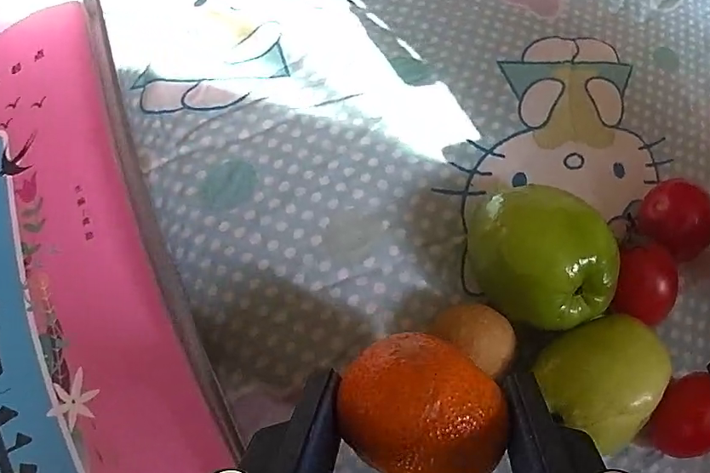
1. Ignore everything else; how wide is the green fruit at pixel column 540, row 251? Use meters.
Around 0.044 meters, I'd say.
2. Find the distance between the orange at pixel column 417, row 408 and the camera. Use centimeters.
Somewhere near 10.2 centimeters.
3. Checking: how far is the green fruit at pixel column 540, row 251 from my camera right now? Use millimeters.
I'd say 143 millimeters.
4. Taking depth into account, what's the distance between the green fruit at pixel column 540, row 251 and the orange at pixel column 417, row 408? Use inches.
2.4 inches
